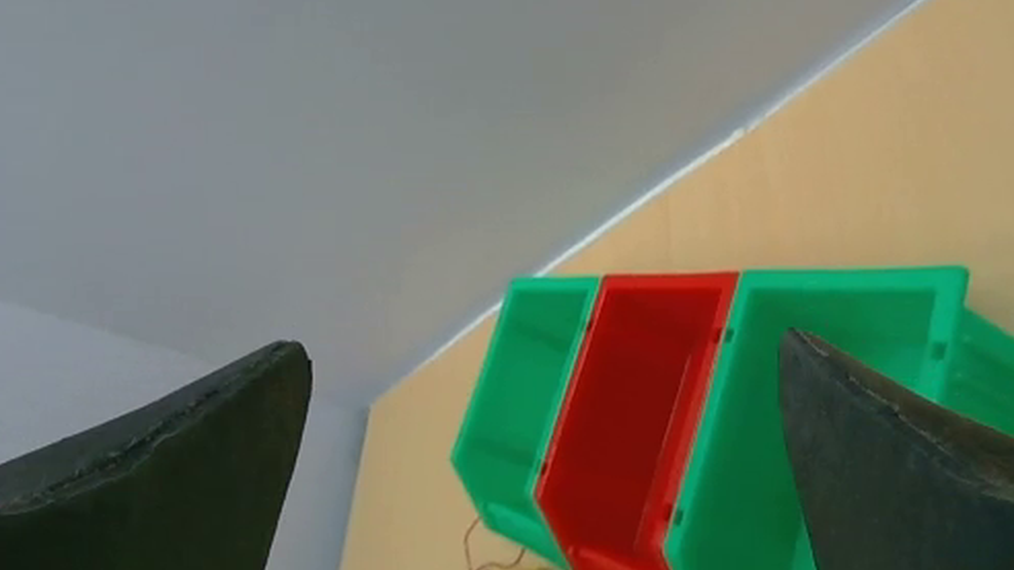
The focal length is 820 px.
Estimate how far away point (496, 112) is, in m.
0.592
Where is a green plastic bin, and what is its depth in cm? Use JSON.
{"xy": [521, 383], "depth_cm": 59.7}
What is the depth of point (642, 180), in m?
0.648
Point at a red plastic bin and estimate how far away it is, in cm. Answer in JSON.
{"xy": [628, 420], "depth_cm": 49.9}
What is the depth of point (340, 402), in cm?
98.4
